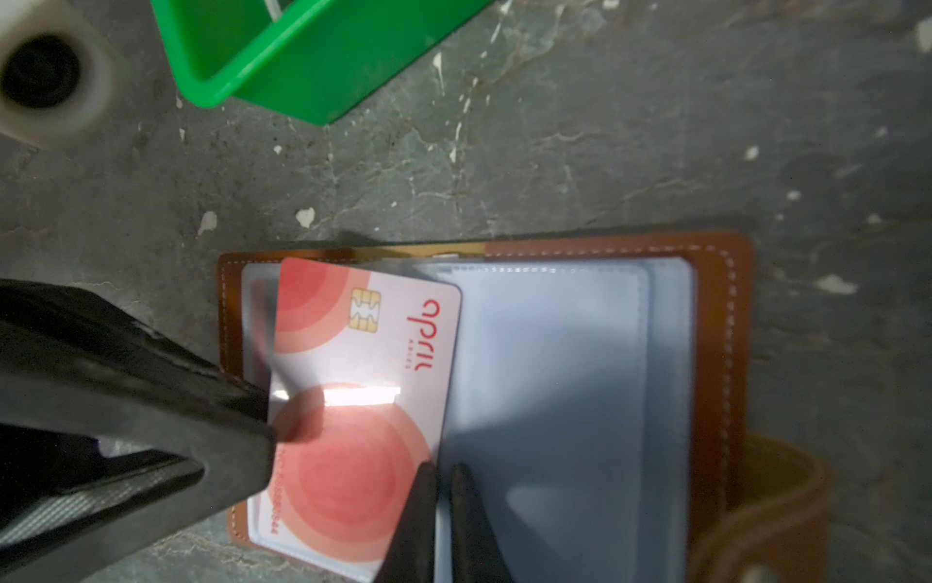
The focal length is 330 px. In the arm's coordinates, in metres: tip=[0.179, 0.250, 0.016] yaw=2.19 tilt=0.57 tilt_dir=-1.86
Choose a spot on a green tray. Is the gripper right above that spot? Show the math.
Green tray: at (302, 65)
Going straight down, the gripper lands at: (452, 464)
Error right in the picture: about -0.029 m
Error up in the picture: about 0.104 m
Picture right, in the arm's axes = (cos(yaw), sin(yaw)) = (cos(2.19), sin(2.19)) = (-0.580, 0.814)
Picture up, in the arm's axes = (-sin(yaw), cos(yaw)) = (-0.814, -0.580)
Move = error right * picture right + error up * picture up = -0.029 * (-0.580, 0.814) + 0.104 * (-0.814, -0.580) = (-0.068, -0.084) m
Goal = tip + move = (0.179, 0.250) + (-0.068, -0.084) = (0.111, 0.166) m
Length of the move = sqrt((-0.068)^2 + (-0.084)^2) = 0.108 m
Lined up (within 0.02 m)? 0.108 >= 0.02, so no
